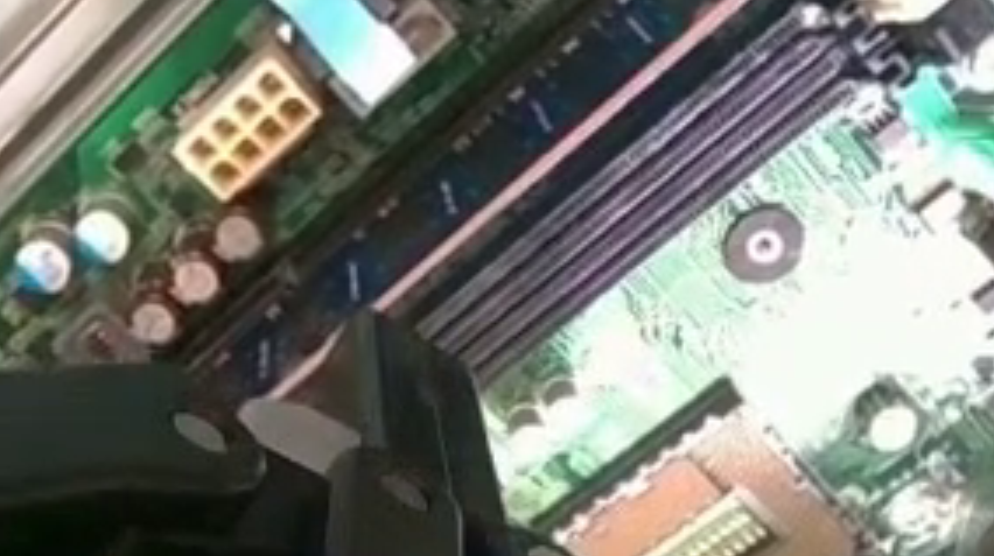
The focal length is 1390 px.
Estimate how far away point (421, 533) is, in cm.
11.4
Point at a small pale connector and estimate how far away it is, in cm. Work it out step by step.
Pixel: (232, 138)
Opposite edges: (192, 177), (307, 74)
Apparent size = √((307 − 192)² + (177 − 74)²) = 154 px
Real size ≈ 2.0 cm
Distance from the camera = focal length × real size / apparent size = 1390 × 2.0 / 154 = 18.1 cm
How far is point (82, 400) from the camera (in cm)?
10.7
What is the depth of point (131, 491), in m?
0.101
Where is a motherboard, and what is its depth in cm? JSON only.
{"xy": [911, 145], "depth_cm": 19.6}
